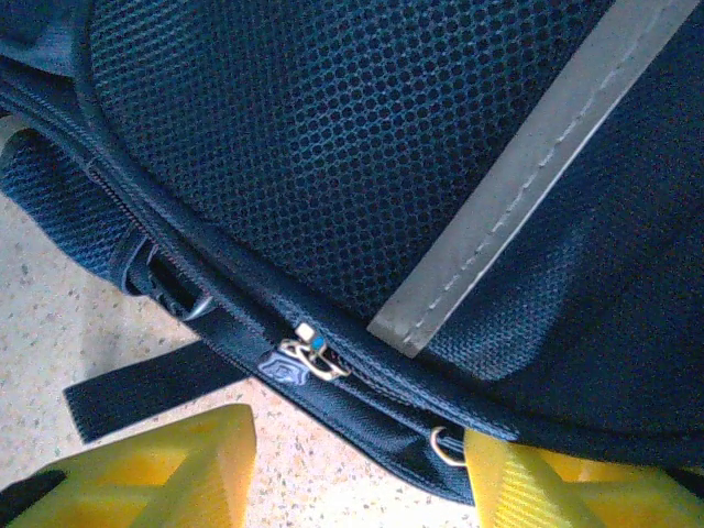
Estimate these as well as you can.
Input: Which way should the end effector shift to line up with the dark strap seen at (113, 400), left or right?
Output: left
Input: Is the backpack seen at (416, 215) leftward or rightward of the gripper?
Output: right
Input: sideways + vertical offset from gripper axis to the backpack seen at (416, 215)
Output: 0.011 m to the right, 0.045 m up
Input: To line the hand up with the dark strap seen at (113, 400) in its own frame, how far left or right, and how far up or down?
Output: 0.108 m to the left, 0.064 m down
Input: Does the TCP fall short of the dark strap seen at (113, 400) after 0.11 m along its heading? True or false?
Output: false
